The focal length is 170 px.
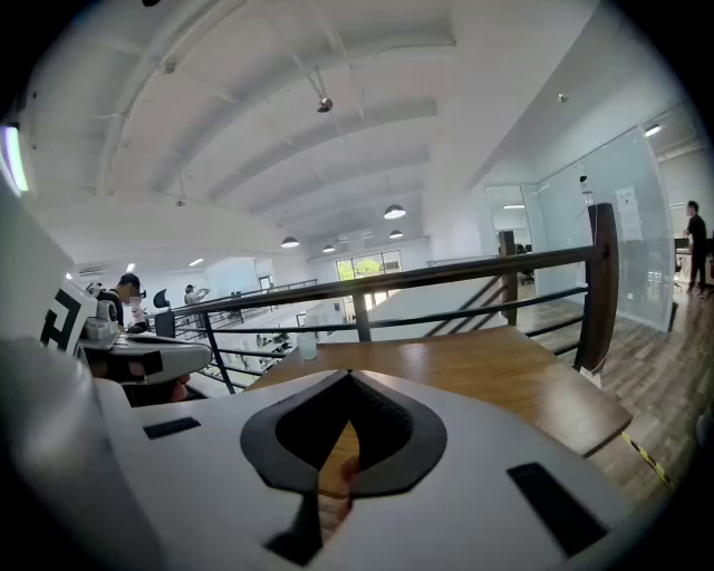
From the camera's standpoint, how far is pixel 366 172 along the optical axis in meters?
3.58

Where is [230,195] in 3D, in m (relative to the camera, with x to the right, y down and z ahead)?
(-2.921, -2.161, 3.216)

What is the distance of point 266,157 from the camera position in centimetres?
265.6

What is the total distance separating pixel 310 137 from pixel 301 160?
0.56 meters

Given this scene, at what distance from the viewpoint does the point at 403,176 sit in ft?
12.16

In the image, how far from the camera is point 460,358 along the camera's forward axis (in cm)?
47.6

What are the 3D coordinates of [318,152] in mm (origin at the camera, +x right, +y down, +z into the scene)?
(-702, -2731, 2871)

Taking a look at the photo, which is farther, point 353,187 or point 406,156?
point 353,187

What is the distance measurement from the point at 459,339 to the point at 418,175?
4.47 meters

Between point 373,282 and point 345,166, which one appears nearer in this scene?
point 373,282

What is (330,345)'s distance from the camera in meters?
0.78

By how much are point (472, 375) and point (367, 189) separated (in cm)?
467.0

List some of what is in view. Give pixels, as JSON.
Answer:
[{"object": "glass", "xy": [307, 347]}]

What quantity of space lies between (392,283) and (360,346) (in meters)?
0.32

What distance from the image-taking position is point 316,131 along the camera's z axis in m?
2.39

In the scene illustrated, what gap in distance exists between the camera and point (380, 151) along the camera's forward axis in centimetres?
301.1

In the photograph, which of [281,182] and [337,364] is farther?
[281,182]

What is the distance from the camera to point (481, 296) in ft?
6.25
